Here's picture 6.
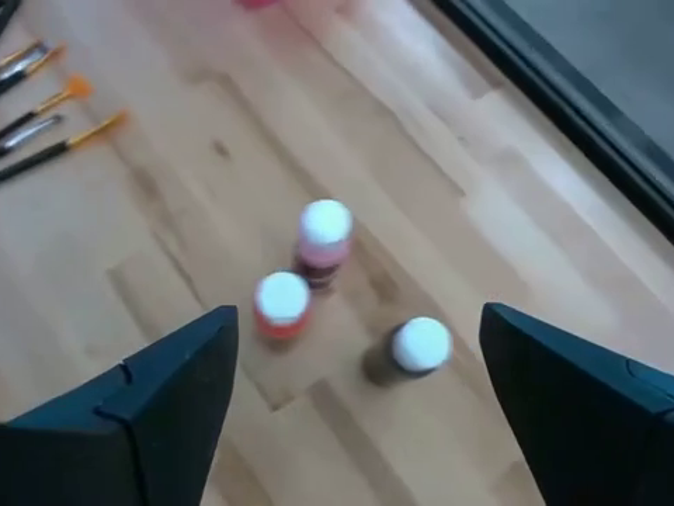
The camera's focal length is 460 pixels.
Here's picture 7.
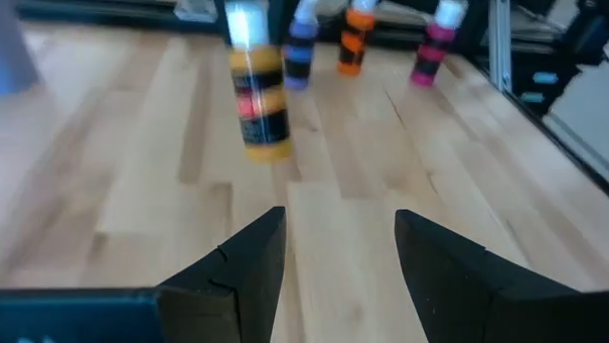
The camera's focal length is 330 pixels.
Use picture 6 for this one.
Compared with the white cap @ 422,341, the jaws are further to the left in the image.
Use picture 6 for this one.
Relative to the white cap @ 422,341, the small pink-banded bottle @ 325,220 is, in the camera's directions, 5.1 cm left, 6.6 cm up and 1.9 cm forward.
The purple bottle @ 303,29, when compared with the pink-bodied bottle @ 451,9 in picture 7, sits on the left.
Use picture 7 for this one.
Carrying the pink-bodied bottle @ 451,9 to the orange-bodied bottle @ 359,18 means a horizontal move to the left in the frame.
